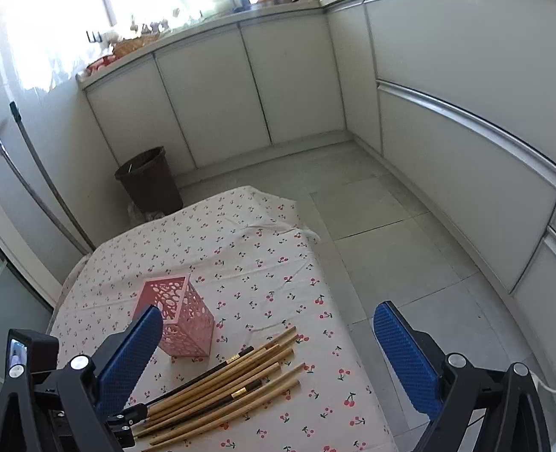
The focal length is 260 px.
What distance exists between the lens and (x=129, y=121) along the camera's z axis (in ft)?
3.508

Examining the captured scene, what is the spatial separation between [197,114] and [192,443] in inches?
48.65

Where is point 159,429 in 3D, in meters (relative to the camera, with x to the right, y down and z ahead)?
(-0.156, 0.271, 0.245)

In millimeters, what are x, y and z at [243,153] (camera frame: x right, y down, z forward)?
(-176, -371, 1305)

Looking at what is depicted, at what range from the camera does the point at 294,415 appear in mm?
247

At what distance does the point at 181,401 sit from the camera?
0.273 metres

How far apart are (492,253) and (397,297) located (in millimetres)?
278

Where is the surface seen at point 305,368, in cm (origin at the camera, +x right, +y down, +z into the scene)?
(3.6, 17.6, 29.2)

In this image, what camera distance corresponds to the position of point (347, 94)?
1.106 meters

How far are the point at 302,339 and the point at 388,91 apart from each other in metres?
0.819

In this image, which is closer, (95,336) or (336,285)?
(95,336)

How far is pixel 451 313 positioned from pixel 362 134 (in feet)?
2.867

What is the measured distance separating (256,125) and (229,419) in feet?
3.982

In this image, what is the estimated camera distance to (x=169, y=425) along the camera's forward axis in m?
0.250

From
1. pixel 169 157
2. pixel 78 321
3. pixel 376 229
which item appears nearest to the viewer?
pixel 78 321

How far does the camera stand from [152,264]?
50.2 centimetres

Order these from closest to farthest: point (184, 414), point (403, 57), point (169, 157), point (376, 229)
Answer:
point (184, 414)
point (403, 57)
point (376, 229)
point (169, 157)

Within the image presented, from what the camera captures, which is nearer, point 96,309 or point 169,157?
point 96,309

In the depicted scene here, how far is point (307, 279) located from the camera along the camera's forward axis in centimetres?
40.3

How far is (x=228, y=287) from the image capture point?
426 millimetres

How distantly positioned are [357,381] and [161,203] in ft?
3.486

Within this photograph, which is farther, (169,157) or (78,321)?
(169,157)

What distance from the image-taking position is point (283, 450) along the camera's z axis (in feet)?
0.698
